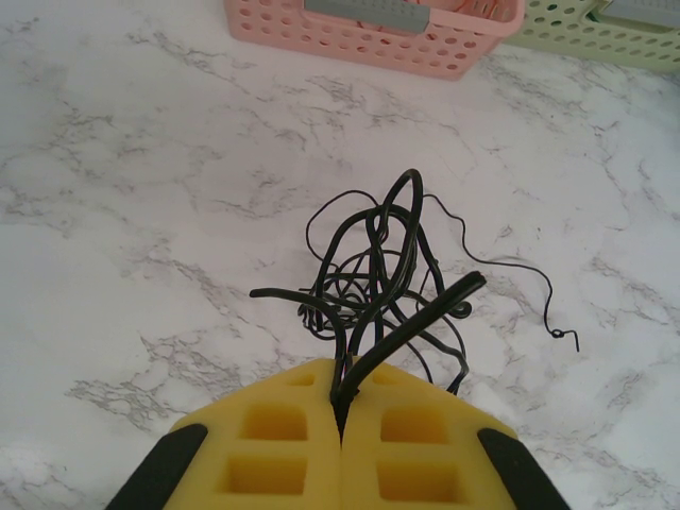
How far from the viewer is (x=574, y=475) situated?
1.044 ft

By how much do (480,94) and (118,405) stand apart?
37.0 cm

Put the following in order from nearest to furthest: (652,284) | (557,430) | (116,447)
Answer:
(116,447), (557,430), (652,284)

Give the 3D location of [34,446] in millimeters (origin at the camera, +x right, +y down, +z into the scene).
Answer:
(-196, 124, 264)

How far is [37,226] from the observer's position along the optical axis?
11.19 inches

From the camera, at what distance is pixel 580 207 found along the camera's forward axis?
13.97 inches

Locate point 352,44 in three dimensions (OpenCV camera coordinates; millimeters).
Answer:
(11, -158, 311)

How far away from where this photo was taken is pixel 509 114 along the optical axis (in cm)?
35.7

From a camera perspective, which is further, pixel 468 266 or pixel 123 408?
pixel 468 266

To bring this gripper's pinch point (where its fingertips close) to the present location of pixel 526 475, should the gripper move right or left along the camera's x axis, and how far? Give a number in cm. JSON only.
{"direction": "right", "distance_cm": 2.4}

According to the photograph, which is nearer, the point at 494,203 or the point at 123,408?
the point at 123,408

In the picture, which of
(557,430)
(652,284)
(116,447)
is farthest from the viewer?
(652,284)

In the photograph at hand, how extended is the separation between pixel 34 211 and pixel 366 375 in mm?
304

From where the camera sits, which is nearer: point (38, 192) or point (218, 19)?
point (38, 192)

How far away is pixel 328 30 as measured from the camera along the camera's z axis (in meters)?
0.297

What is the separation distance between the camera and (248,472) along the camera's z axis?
61 millimetres

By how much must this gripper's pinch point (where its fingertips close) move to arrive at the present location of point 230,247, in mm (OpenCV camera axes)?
(-80, -35, 208)

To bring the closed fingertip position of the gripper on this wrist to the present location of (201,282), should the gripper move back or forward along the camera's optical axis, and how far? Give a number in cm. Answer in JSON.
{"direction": "forward", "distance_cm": 20.1}

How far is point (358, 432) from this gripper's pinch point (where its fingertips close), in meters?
0.032

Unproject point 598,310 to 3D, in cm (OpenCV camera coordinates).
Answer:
(21.8, 4.7, 34.3)

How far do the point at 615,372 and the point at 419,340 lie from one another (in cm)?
17.1

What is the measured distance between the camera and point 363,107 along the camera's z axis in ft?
1.104

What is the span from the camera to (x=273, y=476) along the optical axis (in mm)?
61

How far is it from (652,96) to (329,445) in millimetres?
473

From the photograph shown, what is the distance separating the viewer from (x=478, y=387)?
317 millimetres

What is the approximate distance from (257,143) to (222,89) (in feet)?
0.168

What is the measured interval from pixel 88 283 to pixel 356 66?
26.3 cm
